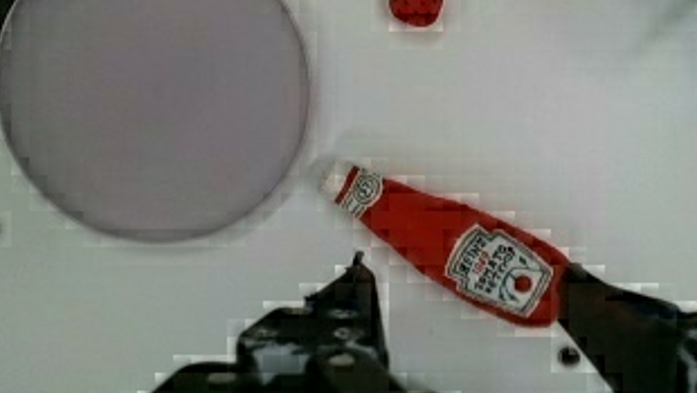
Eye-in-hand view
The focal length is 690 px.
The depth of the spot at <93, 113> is 19 inches.
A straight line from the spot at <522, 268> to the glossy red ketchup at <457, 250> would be 2 inches long.
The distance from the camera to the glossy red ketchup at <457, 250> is 20 inches.
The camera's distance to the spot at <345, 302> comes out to 6 inches.
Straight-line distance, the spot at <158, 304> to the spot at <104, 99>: 6 inches.
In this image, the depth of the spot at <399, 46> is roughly 21 inches.
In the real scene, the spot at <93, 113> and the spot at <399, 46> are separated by 9 inches, point to point.
